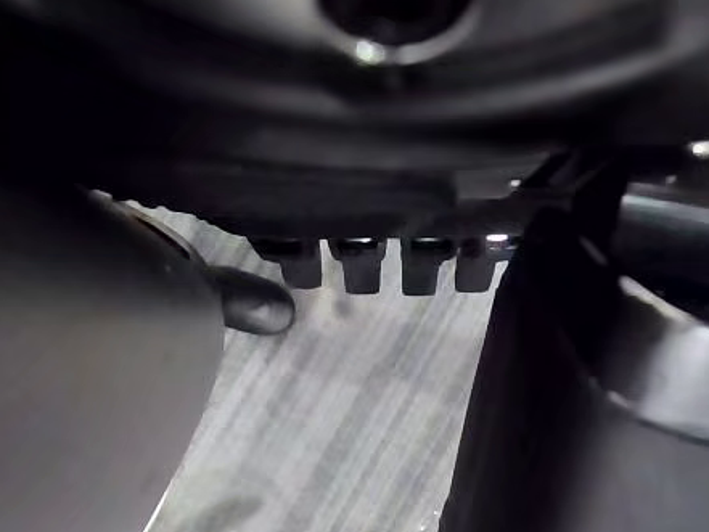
3D distance between the spot at column 460, row 204 and the spot at column 467, row 230 (centimetres) = 1.3
depth of the spot at column 320, row 375 (centimetres) = 59.6
camera range to the spot at column 100, row 280 (centimetres) = 12.0
